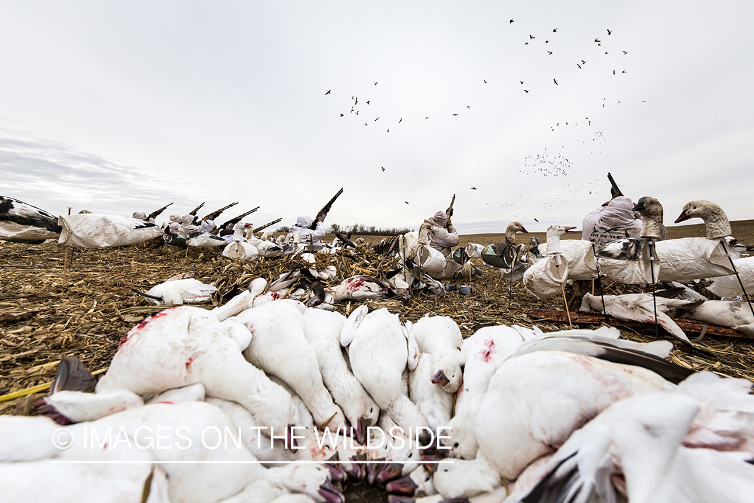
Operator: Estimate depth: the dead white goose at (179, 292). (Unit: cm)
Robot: 162.8 centimetres
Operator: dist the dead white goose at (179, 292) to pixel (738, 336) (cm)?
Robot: 273.6 centimetres
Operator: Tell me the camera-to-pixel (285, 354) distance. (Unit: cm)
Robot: 94.1 centimetres
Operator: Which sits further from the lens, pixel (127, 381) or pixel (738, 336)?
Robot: Pixel (738, 336)
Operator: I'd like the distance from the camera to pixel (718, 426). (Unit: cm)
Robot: 60.0 centimetres
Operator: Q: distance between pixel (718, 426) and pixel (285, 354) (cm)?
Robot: 96.8 centimetres
